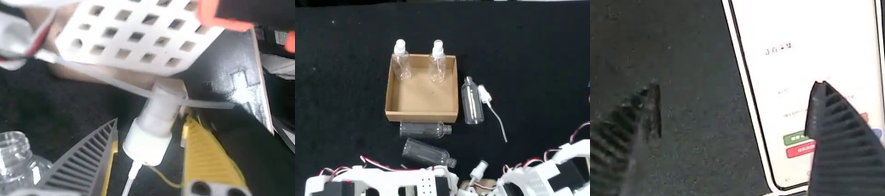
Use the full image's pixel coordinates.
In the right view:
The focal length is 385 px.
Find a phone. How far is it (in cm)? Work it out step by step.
Pixel: (805, 31)
Edge pixels: (736, 55), (881, 29)
Size in pixels = √((881 − 736)² + (55 − 29)²) = 147 px
Real size ≈ 7.3 cm
Depth = focal length × real size ÷ size in pixels = 385 × 7.3 ÷ 147 = 19.1 cm
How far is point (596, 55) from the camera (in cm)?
19.2
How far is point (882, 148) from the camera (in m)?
0.096
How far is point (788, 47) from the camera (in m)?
0.193
